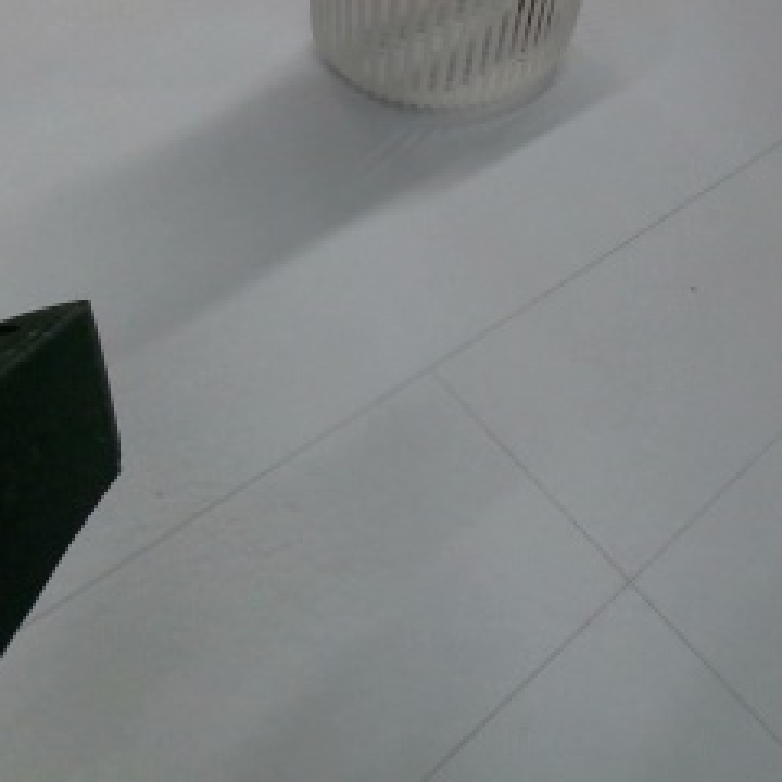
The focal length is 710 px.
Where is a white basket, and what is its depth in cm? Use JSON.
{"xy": [428, 53], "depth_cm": 28.3}
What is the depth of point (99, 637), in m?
0.182
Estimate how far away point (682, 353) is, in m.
0.257
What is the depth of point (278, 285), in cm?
25.1
